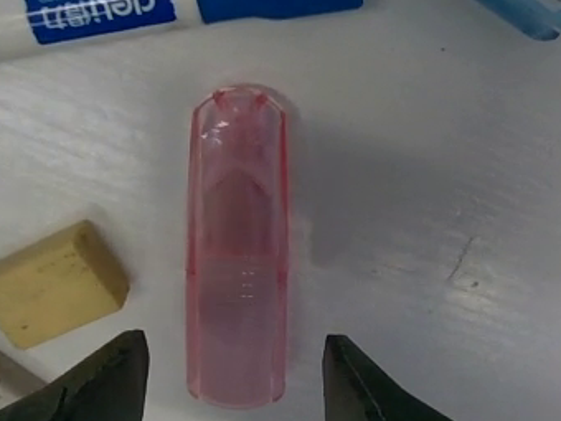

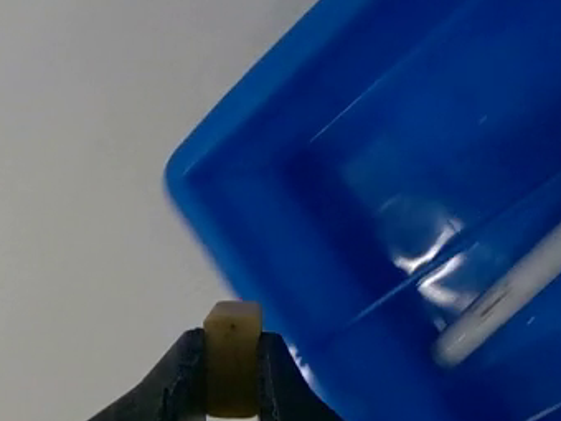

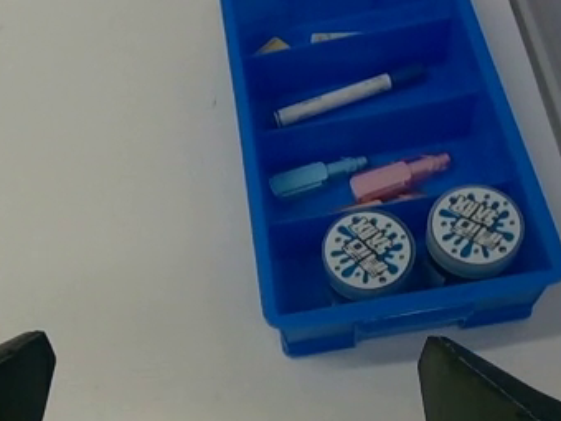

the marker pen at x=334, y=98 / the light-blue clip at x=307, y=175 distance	0.081 m
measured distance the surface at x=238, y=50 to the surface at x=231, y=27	0.026 m
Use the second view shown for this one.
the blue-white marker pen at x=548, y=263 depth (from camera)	0.256 m
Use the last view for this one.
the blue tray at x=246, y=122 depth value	0.501 m
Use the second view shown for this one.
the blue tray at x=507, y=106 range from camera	0.271 m
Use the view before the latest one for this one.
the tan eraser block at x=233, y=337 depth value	0.140 m
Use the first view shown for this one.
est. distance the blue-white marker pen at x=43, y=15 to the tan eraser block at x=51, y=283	0.063 m
